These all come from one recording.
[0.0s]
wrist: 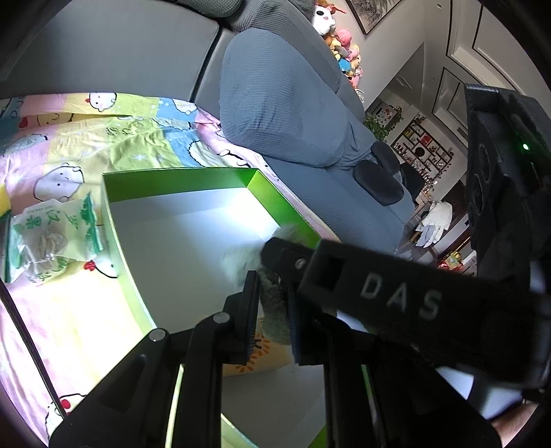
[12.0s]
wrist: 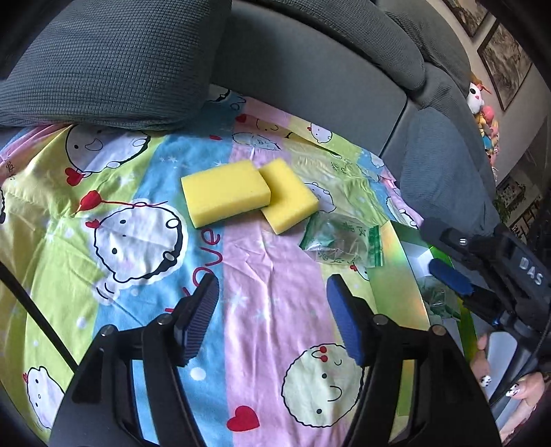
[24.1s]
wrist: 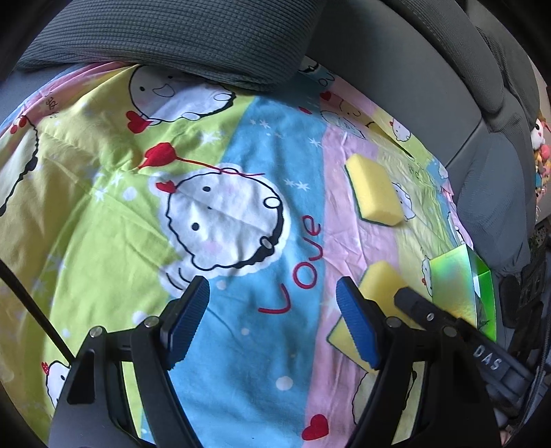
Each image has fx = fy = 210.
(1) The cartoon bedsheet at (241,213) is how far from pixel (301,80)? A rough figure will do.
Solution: 14 inches
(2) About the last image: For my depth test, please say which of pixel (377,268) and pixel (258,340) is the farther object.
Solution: Pixel (377,268)
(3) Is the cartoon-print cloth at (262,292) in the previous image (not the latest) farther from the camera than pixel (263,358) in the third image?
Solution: Yes
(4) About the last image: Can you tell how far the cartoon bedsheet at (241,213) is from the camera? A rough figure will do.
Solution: 7 inches
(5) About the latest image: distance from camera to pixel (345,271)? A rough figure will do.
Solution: 7 inches
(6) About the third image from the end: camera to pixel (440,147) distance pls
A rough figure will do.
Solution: 126 inches
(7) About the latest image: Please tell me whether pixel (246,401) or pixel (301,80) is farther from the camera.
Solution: Pixel (301,80)
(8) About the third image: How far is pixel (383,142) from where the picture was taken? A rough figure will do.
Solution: 16 inches
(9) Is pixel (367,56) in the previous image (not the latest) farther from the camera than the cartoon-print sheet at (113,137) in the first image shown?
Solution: Yes
